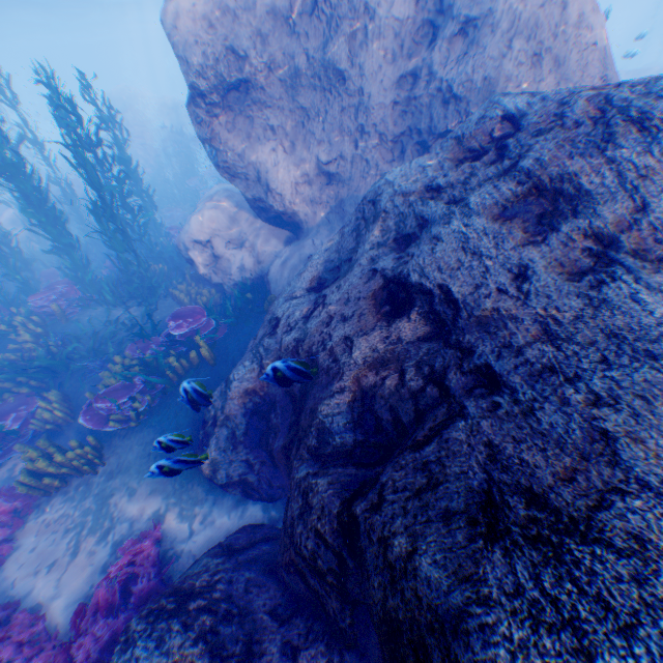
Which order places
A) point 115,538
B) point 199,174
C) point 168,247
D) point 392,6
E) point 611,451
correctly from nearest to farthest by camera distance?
1. point 611,451
2. point 115,538
3. point 392,6
4. point 168,247
5. point 199,174

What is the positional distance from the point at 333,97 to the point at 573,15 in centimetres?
478

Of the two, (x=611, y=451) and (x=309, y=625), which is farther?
(x=309, y=625)

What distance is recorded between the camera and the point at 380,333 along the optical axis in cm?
423

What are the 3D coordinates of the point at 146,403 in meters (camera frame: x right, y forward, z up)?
(-4.02, 7.21, -1.57)

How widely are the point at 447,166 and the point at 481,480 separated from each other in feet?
14.7

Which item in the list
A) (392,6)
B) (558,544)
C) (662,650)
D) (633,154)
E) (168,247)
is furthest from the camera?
(168,247)

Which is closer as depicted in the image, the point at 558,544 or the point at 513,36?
the point at 558,544

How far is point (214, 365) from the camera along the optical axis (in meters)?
7.53

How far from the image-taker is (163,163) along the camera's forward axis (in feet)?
77.9

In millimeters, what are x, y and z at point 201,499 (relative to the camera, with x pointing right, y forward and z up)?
(-2159, 5504, -2795)

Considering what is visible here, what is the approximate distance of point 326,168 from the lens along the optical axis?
28.0 feet

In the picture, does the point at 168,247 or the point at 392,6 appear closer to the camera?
the point at 392,6

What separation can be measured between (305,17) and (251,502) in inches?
392

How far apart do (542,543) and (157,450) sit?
3.91 metres

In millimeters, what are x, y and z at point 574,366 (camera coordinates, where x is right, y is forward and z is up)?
(1931, 2635, -276)

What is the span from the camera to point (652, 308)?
259 cm

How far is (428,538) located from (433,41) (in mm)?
8961

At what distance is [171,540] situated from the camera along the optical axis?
16.8 ft

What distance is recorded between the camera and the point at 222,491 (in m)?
5.55

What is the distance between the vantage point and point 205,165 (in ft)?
68.4

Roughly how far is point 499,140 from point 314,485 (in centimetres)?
506

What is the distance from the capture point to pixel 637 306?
2656 millimetres
